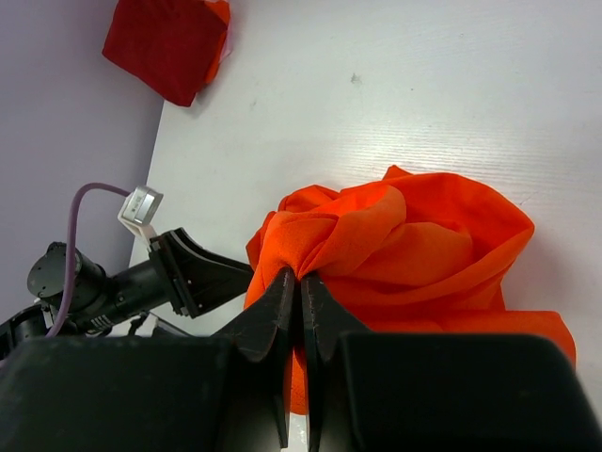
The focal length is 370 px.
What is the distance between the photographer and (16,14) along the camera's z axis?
619 mm

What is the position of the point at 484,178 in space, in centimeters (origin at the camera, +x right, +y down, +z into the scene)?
(20.0, -4.9, 39.3)

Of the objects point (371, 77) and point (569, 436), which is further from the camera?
point (371, 77)

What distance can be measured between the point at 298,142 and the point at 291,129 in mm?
29

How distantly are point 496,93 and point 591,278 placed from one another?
20.8 centimetres

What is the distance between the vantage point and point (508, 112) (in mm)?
388

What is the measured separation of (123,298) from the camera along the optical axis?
41.2 centimetres

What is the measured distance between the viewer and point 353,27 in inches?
20.73

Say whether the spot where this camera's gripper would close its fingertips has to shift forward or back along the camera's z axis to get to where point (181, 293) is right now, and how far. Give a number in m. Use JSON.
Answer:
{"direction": "forward", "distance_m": 0.257}

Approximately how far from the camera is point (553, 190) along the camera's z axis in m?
0.354

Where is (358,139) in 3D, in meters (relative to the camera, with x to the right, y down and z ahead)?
(0.082, -0.113, 0.495)

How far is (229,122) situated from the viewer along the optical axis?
2.173ft

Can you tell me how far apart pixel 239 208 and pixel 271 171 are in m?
0.085

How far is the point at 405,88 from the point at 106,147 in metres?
0.612

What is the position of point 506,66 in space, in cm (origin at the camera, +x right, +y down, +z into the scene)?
(22.5, -17.0, 39.5)

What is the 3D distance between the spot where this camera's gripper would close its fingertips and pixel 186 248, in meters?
0.292

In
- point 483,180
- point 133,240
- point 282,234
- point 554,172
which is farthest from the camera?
point 133,240

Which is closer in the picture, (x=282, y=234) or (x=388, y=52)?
(x=282, y=234)

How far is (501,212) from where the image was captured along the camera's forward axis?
310mm

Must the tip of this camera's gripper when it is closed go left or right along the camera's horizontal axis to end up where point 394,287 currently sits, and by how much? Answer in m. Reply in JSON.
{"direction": "right", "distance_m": 0.048}

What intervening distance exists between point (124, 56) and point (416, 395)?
78.0cm

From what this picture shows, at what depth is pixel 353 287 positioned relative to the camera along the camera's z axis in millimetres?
167

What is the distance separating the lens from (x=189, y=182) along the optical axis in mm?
710

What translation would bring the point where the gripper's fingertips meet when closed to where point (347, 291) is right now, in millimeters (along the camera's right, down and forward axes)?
(22, 9, 15)

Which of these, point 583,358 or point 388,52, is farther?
point 388,52

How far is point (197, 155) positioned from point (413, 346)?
2.348 feet

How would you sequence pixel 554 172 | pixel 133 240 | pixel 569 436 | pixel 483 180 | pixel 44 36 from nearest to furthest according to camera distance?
pixel 569 436 → pixel 554 172 → pixel 483 180 → pixel 44 36 → pixel 133 240
